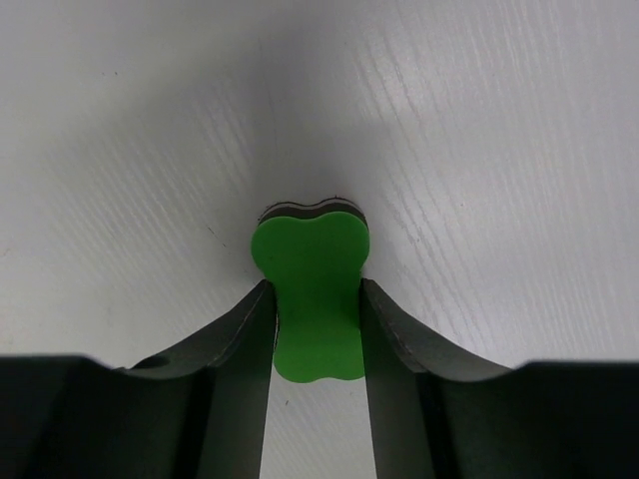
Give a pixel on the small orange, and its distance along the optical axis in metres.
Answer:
I'd need a view that shows the small orange, and this one doesn't.
Where in the image can you see a green eraser?
Answer:
column 311, row 263
